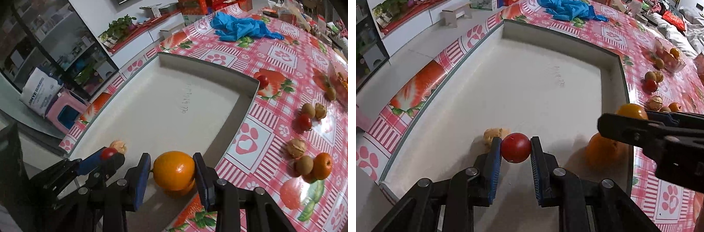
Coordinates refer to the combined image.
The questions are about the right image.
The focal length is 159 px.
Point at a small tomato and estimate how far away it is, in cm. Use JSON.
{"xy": [515, 148], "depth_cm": 10.8}
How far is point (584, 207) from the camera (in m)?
0.051
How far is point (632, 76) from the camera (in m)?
0.245
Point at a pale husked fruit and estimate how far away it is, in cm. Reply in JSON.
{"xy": [492, 132], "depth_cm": 13.8}
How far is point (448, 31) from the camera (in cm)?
136.0
